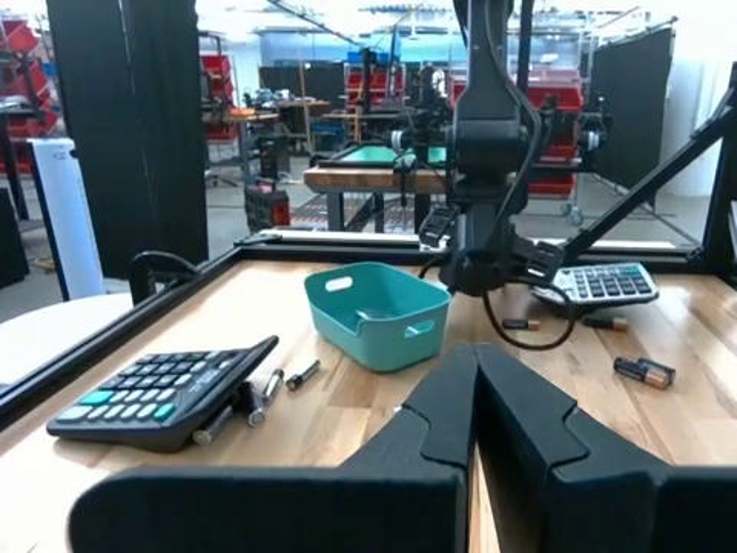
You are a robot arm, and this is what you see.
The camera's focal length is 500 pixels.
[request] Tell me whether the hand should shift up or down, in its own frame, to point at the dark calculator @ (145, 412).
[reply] down
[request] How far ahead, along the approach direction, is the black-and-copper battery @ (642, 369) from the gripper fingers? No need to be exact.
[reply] 12 inches
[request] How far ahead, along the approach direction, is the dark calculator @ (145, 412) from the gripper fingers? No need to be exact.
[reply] 8 inches
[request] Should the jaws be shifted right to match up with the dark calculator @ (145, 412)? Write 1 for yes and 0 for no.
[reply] 0
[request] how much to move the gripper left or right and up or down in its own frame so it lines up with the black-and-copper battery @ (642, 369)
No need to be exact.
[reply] right by 7 inches, down by 7 inches
